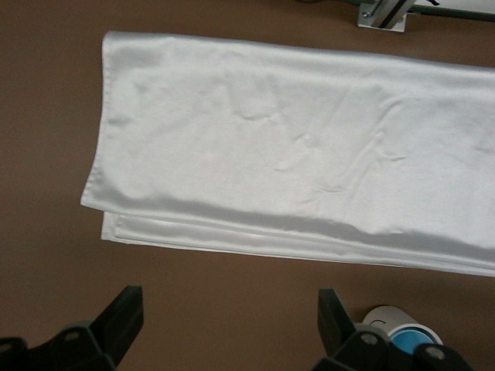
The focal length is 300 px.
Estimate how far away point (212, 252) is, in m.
0.51
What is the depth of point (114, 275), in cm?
51.2
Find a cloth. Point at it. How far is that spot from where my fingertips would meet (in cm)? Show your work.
Where the fingertips would meet: pixel (231, 302), depth ≈ 16.4 cm
Cloth: pixel (244, 147), depth ≈ 51.2 cm
Ahead = object depth - fingertip depth = 51.2 - 16.4 = 34.8 cm
Right of the fingertips ≈ 0.2 cm
Down from the fingertips ≈ -13.3 cm
Total distance = sqrt(ahead^2 + right^2 + down^2) = sqrt(34.8^2 + 0.2^2 + (-13.3)^2) = 37.3 cm
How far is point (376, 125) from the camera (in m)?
0.51
